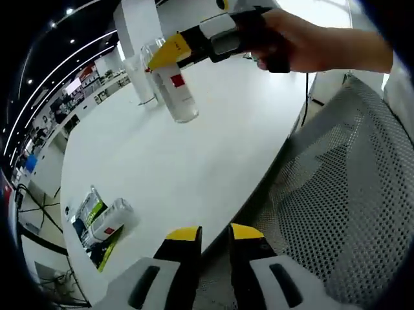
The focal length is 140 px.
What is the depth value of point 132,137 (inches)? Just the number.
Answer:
11.7
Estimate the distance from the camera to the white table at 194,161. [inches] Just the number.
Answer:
8.7
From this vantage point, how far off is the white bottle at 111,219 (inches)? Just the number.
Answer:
5.6
